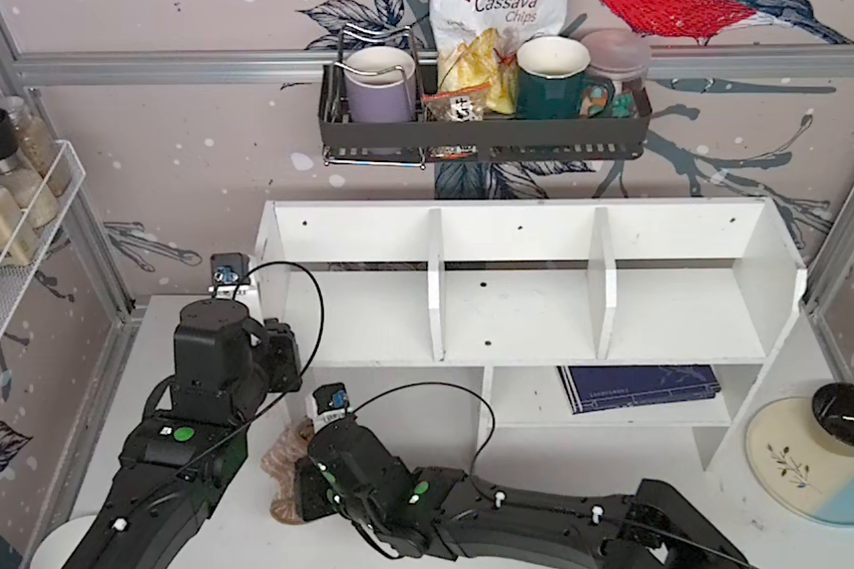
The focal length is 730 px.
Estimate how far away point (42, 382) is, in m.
1.05
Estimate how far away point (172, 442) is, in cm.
57.1
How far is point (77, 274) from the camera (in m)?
1.16
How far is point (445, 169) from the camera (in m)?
1.13
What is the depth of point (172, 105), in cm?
102.8
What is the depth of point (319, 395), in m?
0.81
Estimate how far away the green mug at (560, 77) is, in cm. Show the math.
Opposite edges: (515, 77), (606, 77)
Physical size ≈ 10.7 cm
Size in the image = 606 - 515 = 91 px
Distance from the camera = focal length · physical size / size in the image = 730 · 10.7 / 91 = 85.8 cm
